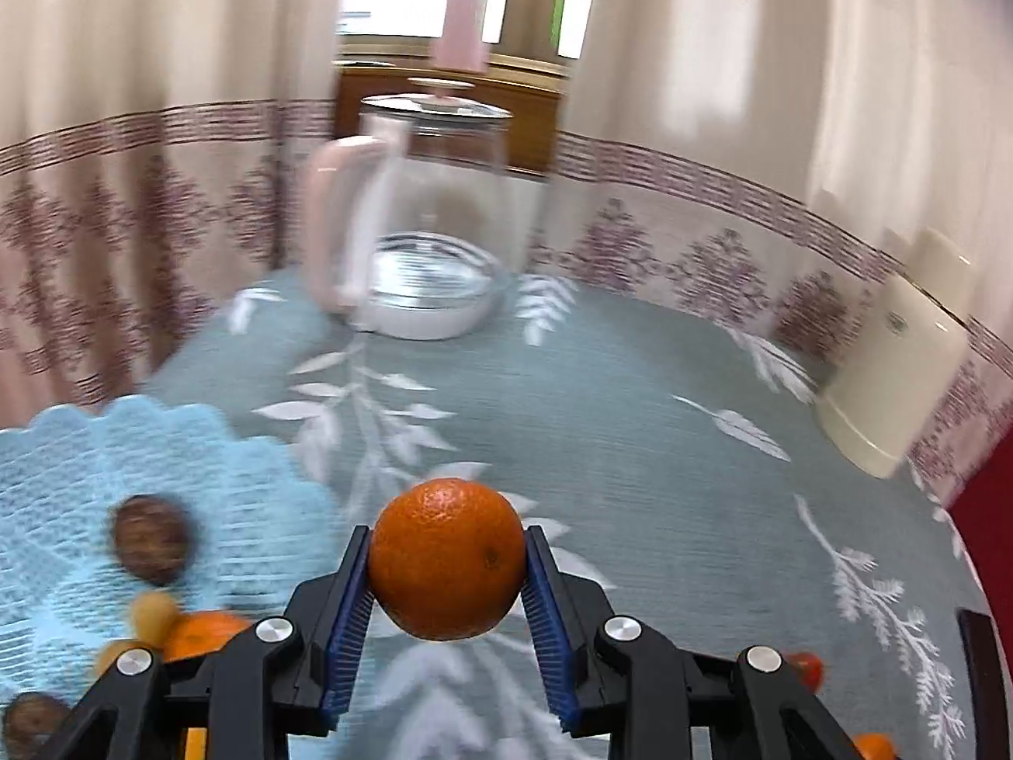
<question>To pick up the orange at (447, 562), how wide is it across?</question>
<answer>~35 millimeters.</answer>
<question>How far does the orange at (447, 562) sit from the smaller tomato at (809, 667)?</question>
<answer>~226 millimeters.</answer>
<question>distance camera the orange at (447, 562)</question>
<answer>~97 millimeters.</answer>
